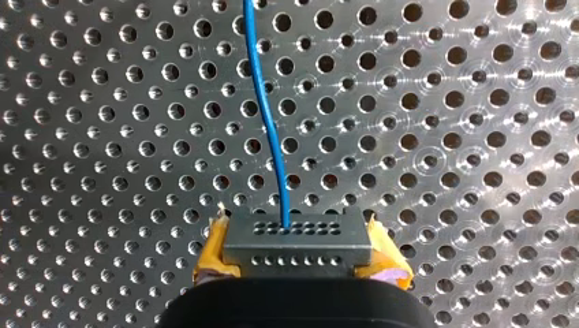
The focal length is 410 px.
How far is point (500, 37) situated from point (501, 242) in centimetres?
10.2

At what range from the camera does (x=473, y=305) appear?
8.91 inches

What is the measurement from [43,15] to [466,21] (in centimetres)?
21.2

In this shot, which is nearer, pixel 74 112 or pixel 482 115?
pixel 482 115

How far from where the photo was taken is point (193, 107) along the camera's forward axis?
8.57 inches

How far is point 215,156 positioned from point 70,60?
0.092 m

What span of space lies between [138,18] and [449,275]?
21.1 cm

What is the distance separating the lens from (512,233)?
0.212m

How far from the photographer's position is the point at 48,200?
252mm

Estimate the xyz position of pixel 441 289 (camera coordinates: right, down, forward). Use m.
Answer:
(0.083, 0.063, 0.228)

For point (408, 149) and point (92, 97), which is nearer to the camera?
point (408, 149)

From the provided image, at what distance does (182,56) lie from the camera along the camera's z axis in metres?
0.211

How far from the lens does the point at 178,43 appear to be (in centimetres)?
20.9

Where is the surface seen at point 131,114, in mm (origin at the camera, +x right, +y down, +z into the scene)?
(-87, -33, 224)

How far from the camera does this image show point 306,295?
2.92 inches

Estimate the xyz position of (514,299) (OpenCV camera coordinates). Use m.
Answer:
(0.120, 0.067, 0.222)

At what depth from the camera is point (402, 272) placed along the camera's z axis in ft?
0.365

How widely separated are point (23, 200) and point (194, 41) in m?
0.148

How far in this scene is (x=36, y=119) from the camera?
0.234m

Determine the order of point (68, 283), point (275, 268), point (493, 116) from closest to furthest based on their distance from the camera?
point (275, 268) → point (493, 116) → point (68, 283)

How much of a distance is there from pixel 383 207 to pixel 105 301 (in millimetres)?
185

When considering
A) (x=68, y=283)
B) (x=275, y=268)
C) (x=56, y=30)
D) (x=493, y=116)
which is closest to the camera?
(x=275, y=268)

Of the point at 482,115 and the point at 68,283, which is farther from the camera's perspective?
the point at 68,283
